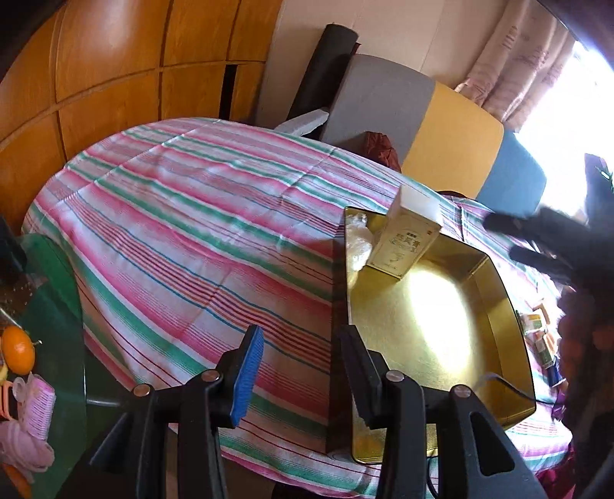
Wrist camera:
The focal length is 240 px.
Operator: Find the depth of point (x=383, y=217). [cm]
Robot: 29.6 centimeters
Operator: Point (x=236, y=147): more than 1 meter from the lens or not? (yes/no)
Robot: no
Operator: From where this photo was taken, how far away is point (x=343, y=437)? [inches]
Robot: 5.3 inches
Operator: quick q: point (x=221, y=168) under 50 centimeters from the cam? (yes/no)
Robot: yes
